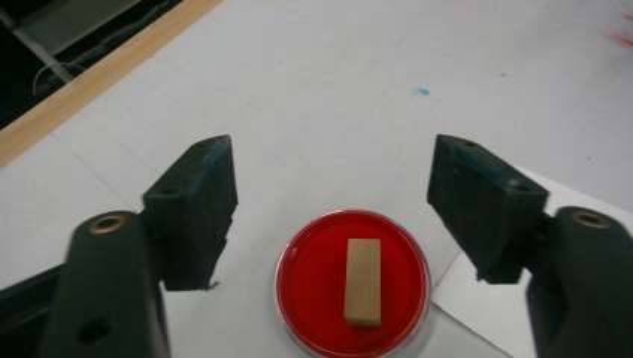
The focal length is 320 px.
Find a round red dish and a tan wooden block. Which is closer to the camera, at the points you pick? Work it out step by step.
Round red dish: at (311, 267), depth ~ 17.1 cm
Tan wooden block: at (363, 248), depth ~ 14.6 cm
Comparison: 14.6 < 17.1
Closer: tan wooden block
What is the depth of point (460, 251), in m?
0.174
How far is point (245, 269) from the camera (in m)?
0.190
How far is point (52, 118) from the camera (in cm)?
33.2
